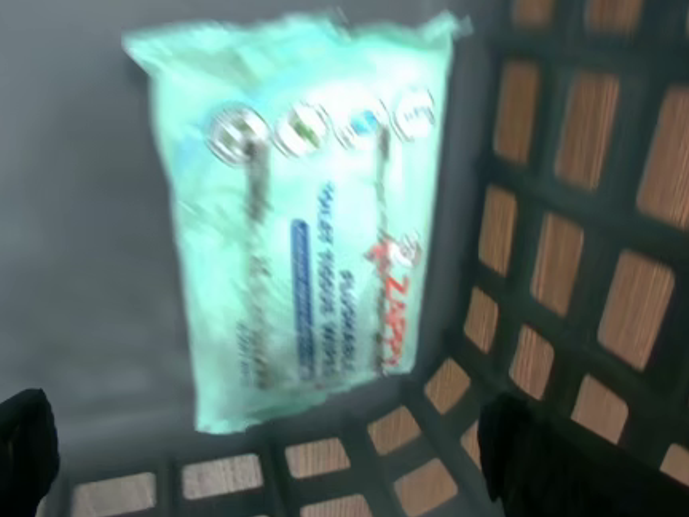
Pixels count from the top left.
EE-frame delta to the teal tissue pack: Right: 6 mm, then up: 47 mm, then forward: 53 mm.
